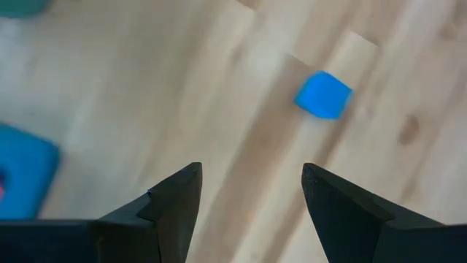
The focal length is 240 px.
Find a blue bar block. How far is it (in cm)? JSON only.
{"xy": [30, 155], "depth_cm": 19.5}
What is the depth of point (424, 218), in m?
0.062
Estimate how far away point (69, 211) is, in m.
0.208
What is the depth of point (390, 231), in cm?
5.6
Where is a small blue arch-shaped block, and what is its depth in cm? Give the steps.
Location: (323, 96)
Endpoints: (313, 114), (336, 78)
Apparent size = sqrt((336 - 313)**2 + (114 - 78)**2) = 43 px
Real size ~ 3.5 cm
Distance = focal length * real size / apparent size = 240 * 3.5 / 43 = 19.5 cm
